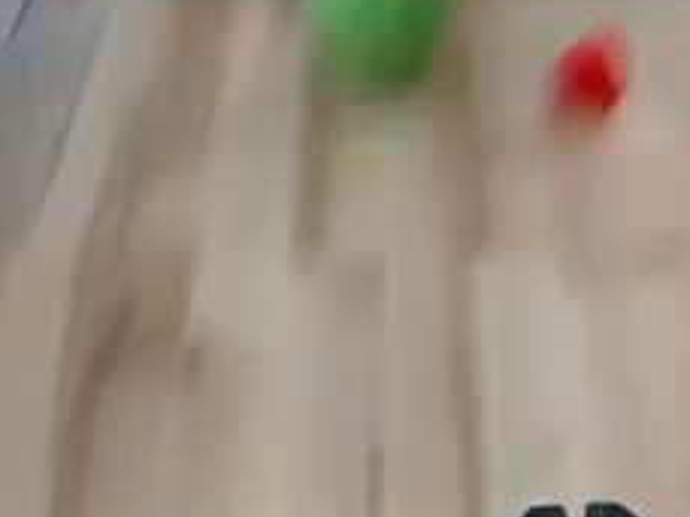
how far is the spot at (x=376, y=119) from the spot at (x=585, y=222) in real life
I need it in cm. Around 13.7 cm
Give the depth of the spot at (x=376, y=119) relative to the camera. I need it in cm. Around 56.4 cm
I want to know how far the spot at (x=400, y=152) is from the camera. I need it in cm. Around 54.4 cm
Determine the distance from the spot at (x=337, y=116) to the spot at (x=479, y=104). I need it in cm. Around 8.1 cm
